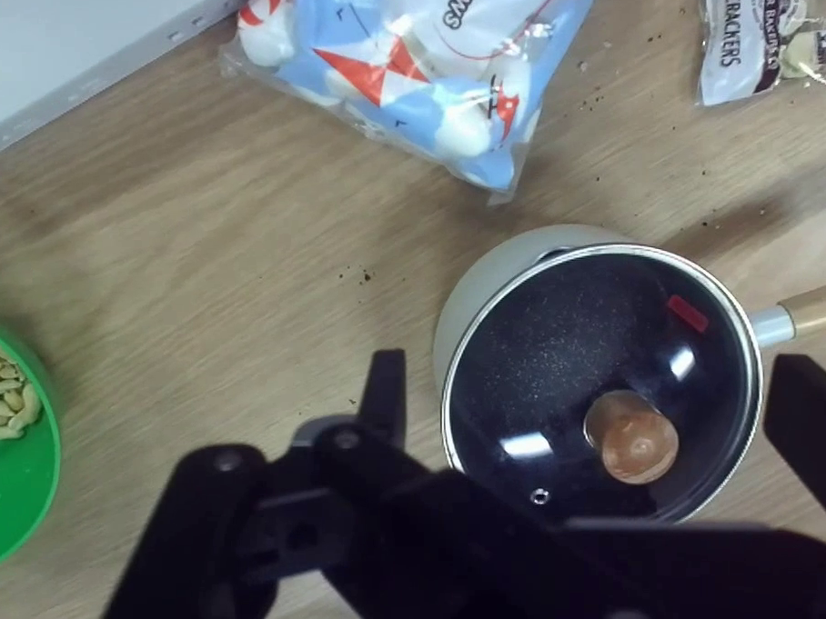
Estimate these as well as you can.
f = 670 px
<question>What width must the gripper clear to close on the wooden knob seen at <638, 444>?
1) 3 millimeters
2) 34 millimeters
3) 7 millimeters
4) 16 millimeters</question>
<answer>2) 34 millimeters</answer>
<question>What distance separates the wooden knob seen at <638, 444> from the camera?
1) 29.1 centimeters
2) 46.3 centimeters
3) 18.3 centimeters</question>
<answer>1) 29.1 centimeters</answer>
